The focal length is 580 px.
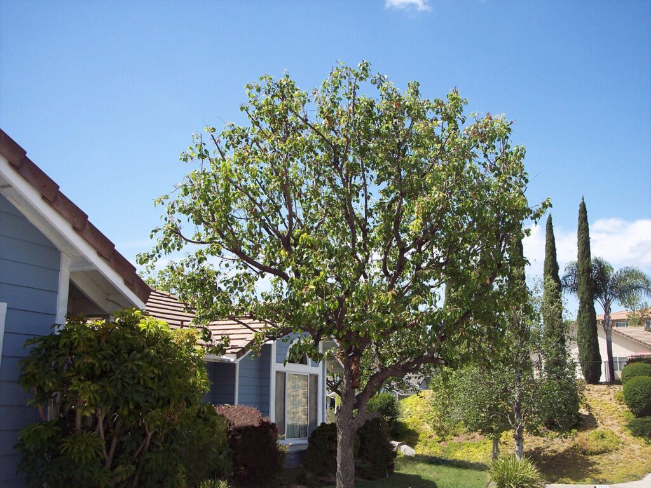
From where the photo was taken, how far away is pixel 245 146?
39.7 feet

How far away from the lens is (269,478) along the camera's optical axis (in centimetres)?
1307

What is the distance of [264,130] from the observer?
12.1 metres

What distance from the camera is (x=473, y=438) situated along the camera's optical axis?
90.6 ft

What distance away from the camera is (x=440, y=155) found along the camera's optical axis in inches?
462

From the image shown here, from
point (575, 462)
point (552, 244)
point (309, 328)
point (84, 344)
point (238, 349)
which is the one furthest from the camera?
point (552, 244)

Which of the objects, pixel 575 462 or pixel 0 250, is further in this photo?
pixel 575 462

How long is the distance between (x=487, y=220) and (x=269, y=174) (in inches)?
172

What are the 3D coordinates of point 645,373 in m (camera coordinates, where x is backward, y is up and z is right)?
(-28.80, -6.47, 16.02)

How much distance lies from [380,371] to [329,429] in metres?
5.42

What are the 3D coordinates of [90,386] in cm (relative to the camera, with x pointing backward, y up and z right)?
(-575, -143, -235)

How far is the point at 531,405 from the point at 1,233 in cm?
1973

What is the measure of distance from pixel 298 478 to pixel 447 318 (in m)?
7.34

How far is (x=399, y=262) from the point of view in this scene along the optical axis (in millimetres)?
11922

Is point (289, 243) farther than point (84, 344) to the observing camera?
Yes

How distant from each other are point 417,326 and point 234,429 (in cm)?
494

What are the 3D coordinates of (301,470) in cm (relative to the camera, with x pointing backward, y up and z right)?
(-1598, -629, -68)

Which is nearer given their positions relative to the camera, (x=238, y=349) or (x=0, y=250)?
(x=0, y=250)

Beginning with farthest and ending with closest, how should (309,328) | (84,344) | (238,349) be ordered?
(238,349), (309,328), (84,344)

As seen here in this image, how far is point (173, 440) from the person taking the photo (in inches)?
263

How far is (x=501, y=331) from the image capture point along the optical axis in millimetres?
11945

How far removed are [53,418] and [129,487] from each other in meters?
1.11

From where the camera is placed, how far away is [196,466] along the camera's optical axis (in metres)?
10.4
